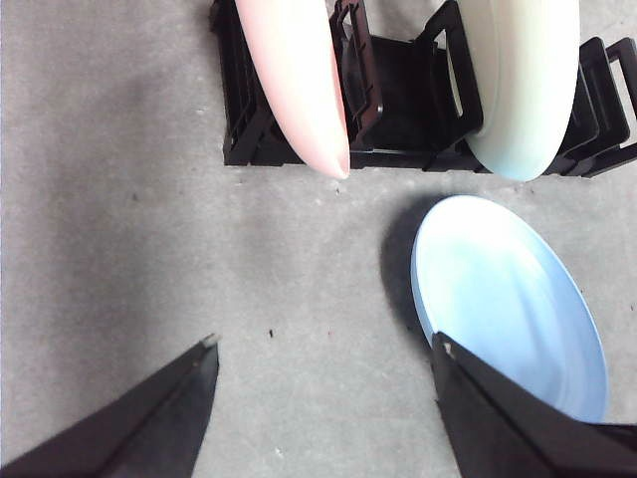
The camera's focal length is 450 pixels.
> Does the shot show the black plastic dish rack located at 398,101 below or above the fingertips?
above
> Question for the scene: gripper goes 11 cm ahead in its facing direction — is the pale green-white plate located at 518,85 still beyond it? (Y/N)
Y
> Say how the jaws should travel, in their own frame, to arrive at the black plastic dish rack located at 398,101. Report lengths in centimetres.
right 6.1, up 4.6, forward 30.0
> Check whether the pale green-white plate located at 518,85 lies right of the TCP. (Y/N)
Y
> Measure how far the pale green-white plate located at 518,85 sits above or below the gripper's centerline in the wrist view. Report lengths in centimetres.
up 6.3
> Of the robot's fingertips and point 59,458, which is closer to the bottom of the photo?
point 59,458
